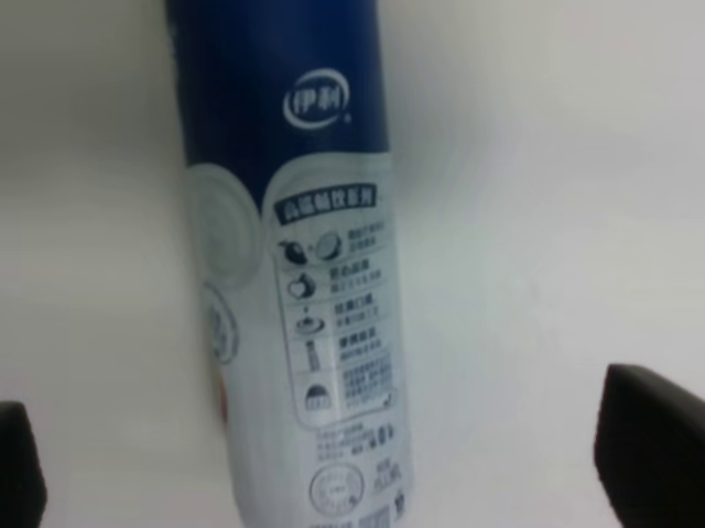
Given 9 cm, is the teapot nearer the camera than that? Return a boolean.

I'd need a view that shows the teapot, and this one doesn't.

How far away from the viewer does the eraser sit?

I can't tell, because I don't see any eraser.

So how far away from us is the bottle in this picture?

It's roughly 13.8 cm from the lens.

